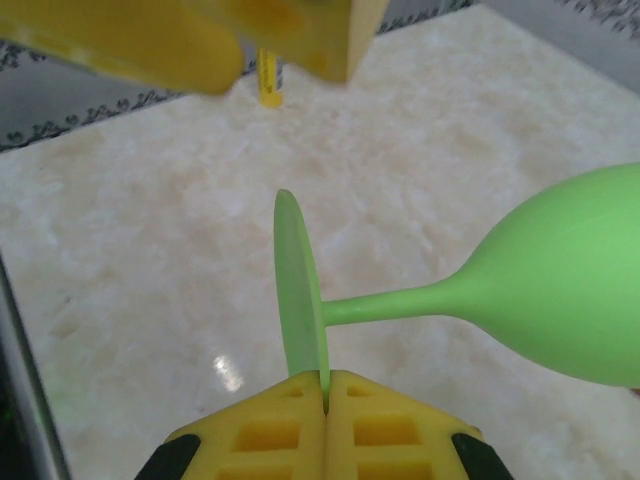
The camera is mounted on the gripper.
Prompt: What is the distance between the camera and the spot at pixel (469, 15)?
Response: 59.7 cm from the camera.

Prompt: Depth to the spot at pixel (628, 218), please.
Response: I'd estimate 11.1 cm.

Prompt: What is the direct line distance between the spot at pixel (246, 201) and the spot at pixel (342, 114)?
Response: Approximately 16.1 cm.

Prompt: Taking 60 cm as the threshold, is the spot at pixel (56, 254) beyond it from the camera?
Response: Nope.

